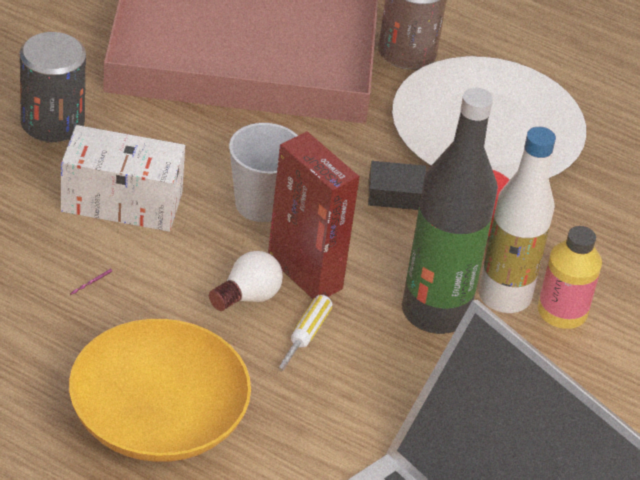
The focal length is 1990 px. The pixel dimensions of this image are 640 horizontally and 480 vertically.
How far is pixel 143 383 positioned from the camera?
204.3cm

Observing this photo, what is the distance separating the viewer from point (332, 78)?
7.950 feet

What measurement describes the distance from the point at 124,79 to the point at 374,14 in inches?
13.17

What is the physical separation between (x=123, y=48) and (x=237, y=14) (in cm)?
16.0

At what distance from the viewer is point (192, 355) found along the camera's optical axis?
205.6 cm

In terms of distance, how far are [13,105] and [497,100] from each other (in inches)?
22.88

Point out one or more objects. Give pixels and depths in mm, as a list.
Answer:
- cup (256, 168): 2257 mm
- block (395, 185): 2262 mm

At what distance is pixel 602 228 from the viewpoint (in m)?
2.282

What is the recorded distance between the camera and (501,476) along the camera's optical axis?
1.915 m

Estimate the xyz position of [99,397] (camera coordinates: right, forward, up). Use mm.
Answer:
(-223, 2015, -159)

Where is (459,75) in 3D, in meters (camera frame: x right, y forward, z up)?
(0.171, 2.437, 0.201)

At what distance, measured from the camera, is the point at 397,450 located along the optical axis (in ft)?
6.527

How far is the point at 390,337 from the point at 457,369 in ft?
0.645

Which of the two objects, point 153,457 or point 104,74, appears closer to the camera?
point 153,457

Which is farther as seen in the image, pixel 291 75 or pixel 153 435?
pixel 291 75

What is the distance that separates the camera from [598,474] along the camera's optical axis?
1850mm

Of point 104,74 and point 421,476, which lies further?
point 104,74

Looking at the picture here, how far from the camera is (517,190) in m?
2.067
